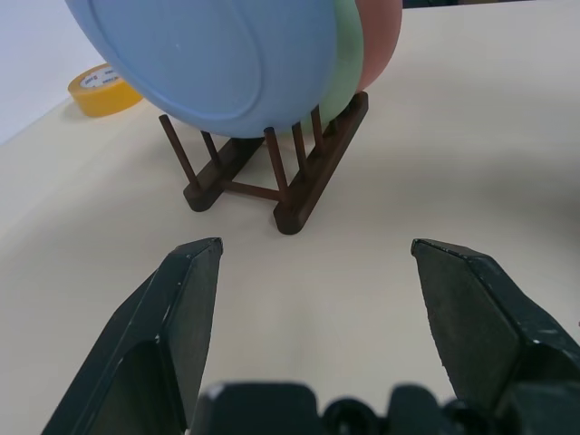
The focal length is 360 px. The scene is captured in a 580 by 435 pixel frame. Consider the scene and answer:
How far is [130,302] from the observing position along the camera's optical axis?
65mm

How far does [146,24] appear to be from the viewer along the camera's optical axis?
0.210 metres

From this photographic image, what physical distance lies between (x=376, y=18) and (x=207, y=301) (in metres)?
0.279

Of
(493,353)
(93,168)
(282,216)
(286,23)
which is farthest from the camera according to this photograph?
(93,168)

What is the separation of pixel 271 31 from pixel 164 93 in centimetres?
10.6

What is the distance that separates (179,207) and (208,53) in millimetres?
167

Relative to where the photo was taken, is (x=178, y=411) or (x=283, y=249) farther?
(x=283, y=249)

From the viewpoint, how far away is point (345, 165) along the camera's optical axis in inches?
13.25

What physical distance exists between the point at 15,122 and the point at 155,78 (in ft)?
1.362

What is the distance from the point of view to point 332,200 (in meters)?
0.308

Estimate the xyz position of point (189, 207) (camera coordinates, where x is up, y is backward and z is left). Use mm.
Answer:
(12, -326, 92)

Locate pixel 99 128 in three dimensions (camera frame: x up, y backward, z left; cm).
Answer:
(12.7, -48.7, 26.3)

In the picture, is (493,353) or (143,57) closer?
(493,353)

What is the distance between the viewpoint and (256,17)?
0.579 ft

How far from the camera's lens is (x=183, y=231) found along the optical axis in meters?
0.316

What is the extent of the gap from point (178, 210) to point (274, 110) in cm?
15.8

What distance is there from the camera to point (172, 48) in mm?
216

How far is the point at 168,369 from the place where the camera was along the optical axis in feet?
0.203

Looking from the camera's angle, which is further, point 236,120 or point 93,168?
point 93,168

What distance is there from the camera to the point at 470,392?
7.2 centimetres

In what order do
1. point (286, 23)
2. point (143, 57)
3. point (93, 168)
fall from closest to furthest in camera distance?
point (286, 23)
point (143, 57)
point (93, 168)

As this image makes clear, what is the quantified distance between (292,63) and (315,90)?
0.028m

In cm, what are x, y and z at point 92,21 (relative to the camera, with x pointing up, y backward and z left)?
(12.2, -21.5, 12.1)
